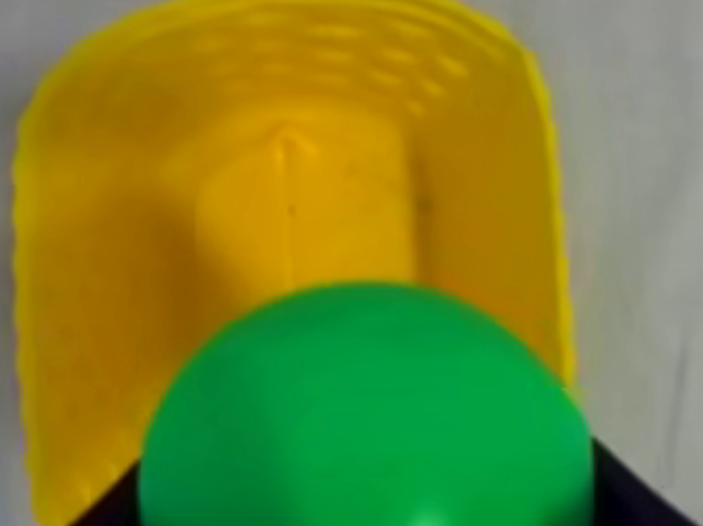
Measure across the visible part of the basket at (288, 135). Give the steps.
Actual size ≈ 19.3 cm
Edges: (15, 295), (552, 136)
Size in the image = sqrt((552 - 15)^2 + (295 - 136)^2) = 560 px
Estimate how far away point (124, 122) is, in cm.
30.1
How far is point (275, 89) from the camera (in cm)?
34.8
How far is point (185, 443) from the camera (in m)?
0.106
